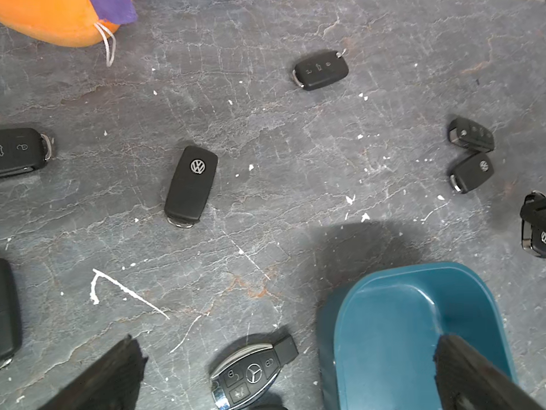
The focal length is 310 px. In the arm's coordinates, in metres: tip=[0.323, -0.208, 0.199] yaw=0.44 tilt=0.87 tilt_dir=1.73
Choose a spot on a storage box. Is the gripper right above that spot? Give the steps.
Storage box: pixel (380, 349)
Spot straight below the gripper: (221, 326)
Offset right in the picture: about 0.152 m
Offset up in the picture: about -0.022 m
Picture right, in the arm's axes = (cos(yaw), sin(yaw)) = (cos(0.44), sin(0.44)) = (0.905, 0.426)
Picture up, in the arm's axes = (-sin(yaw), cos(yaw)) = (-0.426, 0.905)
Move = offset right * picture right + offset up * picture up = 0.152 * (0.905, 0.426) + (-0.022) * (-0.426, 0.905) = (0.147, 0.045) m
Target = tip + move = (0.323, -0.208) + (0.147, 0.045) = (0.470, -0.163) m
Length of the move = sqrt(0.147^2 + 0.045^2) = 0.154 m
Lined up (within 0.02 m)? 0.154 >= 0.02, so no
